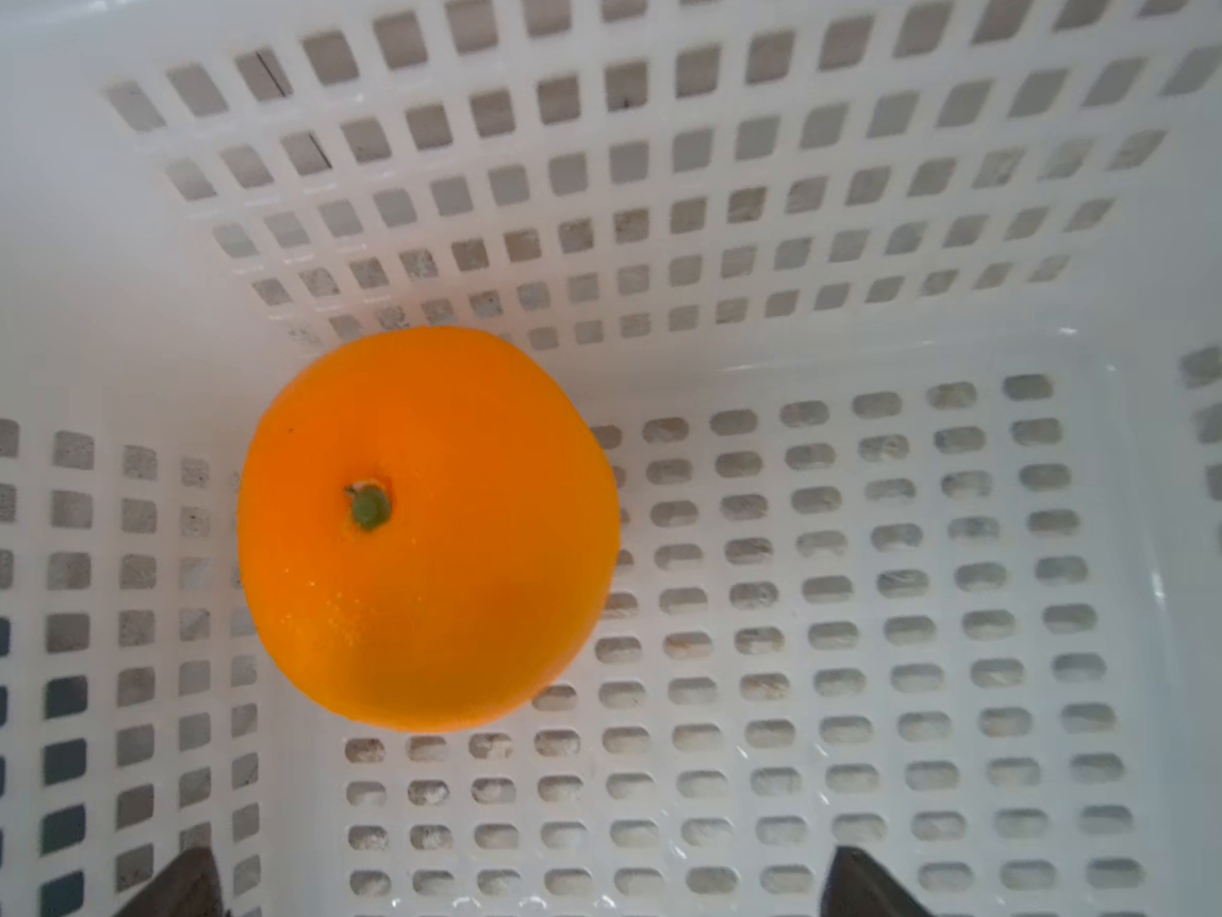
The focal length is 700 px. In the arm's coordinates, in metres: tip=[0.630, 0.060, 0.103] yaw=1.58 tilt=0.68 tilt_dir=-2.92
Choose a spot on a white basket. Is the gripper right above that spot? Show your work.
White basket: pixel (973, 171)
Where the gripper would land: (570, 771)
Offset right in the picture ≈ 0.079 m
Offset up in the picture ≈ 0.106 m
Picture right, in the arm's axes = (cos(yaw), sin(yaw)) = (cos(1.58), sin(1.58)) = (-0.009, 1.000)
Picture up, in the arm's axes = (-sin(yaw), cos(yaw)) = (-1.000, -0.009)
Move = offset right × picture right + offset up × picture up = 0.079 × (-0.009, 1.000) + 0.106 × (-1.000, -0.009) = (-0.107, 0.078) m
Goal = tip + move = (0.630, 0.060) + (-0.107, 0.078) = (0.523, 0.138) m
Distance to move = √((-0.107)² + 0.078²) = 0.132 m
Lined up (within 0.02 m)? 0.132 ≥ 0.02, so no
